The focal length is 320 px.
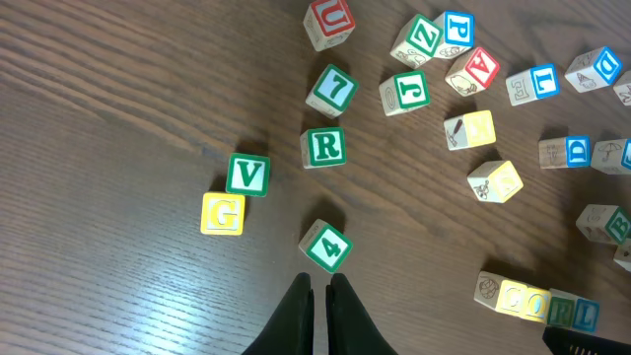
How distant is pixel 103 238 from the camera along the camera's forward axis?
9.68 inches

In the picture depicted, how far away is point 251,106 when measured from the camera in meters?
0.27

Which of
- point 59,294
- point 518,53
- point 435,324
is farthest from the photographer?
point 518,53

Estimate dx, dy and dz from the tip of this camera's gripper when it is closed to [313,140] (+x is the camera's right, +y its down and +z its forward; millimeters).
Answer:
(-3, -63, 159)

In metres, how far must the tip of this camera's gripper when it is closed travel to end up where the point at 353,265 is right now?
0.21

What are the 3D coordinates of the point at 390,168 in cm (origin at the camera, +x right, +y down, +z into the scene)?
(6.9, -0.9, 30.2)

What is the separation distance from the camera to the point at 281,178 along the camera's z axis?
0.28 m

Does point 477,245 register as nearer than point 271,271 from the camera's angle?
No

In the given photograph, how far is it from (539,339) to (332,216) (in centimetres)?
27.0

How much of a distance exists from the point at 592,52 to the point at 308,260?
0.37 metres

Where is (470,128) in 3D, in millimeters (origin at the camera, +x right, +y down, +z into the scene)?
(138, -44, 288)

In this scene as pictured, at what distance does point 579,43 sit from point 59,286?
1.821ft

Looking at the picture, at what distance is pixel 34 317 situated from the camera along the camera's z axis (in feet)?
0.77

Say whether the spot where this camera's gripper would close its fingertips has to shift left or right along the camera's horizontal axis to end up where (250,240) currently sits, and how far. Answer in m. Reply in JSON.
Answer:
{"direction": "left", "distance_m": 0.056}

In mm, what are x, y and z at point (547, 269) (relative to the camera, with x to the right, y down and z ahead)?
(250, 100, 344)

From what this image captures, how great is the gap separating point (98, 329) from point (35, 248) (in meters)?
0.08

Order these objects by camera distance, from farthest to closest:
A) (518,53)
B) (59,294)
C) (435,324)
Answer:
(518,53) > (435,324) > (59,294)

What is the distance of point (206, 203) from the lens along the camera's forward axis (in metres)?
0.23

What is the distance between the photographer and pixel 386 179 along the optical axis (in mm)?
301

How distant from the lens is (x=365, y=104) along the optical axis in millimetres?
297

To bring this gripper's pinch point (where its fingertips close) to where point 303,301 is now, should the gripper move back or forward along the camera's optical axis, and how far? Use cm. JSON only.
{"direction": "back", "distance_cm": 2.0}

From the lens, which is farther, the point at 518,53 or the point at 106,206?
the point at 518,53

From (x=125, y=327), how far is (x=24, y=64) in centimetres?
21.3

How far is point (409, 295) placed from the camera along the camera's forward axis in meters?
0.31

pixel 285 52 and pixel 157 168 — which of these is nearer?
pixel 157 168

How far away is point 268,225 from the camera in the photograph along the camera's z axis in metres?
0.28

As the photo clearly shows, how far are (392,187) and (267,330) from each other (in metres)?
0.25
